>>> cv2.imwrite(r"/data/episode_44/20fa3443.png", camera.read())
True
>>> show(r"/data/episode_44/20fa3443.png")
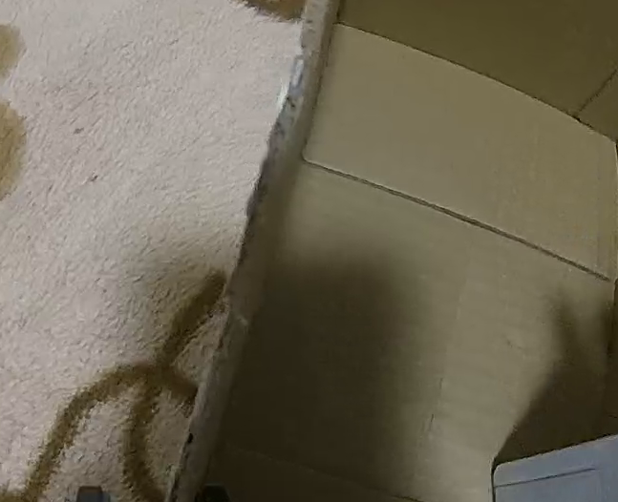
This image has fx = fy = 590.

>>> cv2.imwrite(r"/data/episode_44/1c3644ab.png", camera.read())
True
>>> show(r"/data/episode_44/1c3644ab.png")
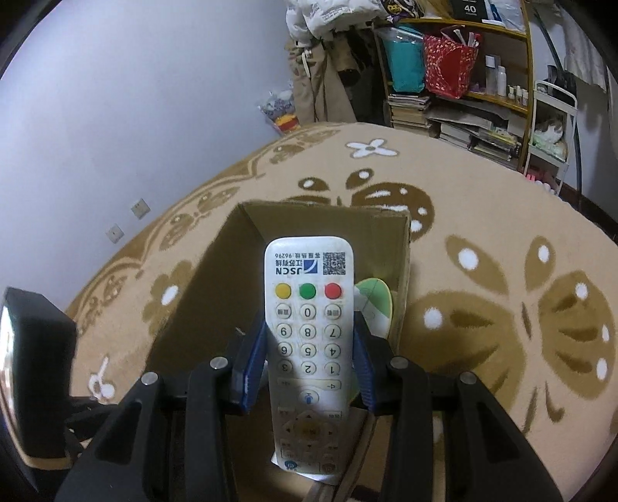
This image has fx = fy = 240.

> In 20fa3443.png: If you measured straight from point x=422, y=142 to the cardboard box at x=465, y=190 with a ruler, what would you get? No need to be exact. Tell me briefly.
Roughly 2 centimetres in a straight line.
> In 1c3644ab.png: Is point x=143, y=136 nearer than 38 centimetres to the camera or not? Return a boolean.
false
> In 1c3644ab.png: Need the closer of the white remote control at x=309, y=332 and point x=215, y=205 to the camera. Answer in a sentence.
The white remote control at x=309, y=332 is closest.
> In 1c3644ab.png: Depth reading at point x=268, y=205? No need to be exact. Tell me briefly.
Roughly 19 centimetres from the viewpoint.
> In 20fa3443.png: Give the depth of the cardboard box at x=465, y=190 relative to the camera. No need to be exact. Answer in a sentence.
I'd say 21 centimetres.
